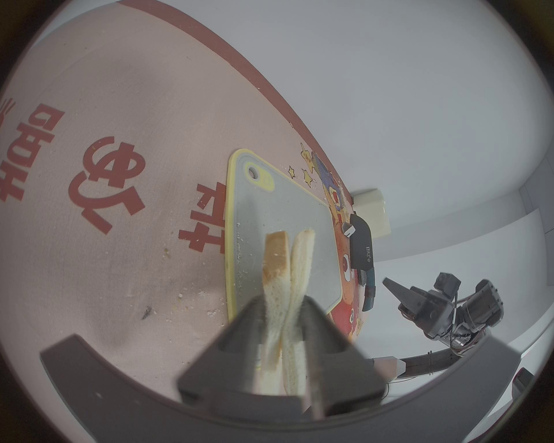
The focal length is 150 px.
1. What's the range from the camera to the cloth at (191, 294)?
about 7.7 centimeters
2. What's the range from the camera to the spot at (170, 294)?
about 6.8 centimeters
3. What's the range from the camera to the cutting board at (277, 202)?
about 17.0 centimeters
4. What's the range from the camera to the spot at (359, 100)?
about 30.1 centimeters
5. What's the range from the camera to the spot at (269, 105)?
about 23.4 centimeters
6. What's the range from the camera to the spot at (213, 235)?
about 10.0 centimeters
